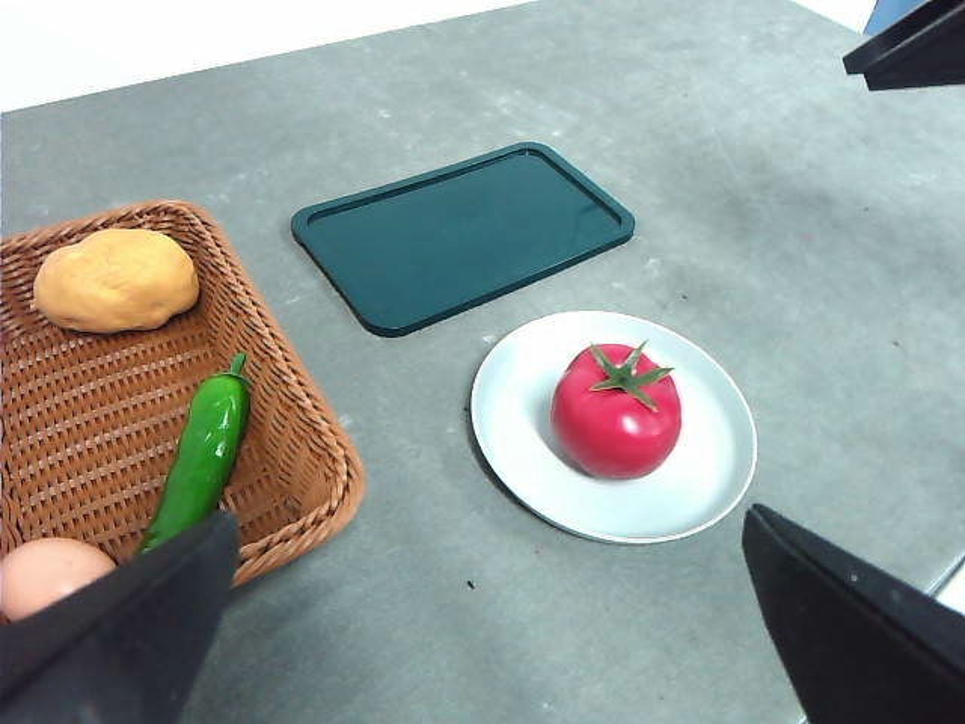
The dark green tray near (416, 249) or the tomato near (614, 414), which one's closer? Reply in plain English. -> Weighing the tomato near (614, 414) against the dark green tray near (416, 249) for camera distance, the nearer is the tomato.
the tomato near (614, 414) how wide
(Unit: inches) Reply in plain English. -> The real width of the tomato near (614, 414) is roughly 3.2 in.
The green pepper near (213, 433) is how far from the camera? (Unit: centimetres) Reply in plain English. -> Looking through the camera, the green pepper near (213, 433) is about 38.5 cm away.
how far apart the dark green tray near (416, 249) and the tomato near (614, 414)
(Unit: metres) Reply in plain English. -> The dark green tray near (416, 249) and the tomato near (614, 414) are 0.239 m apart.
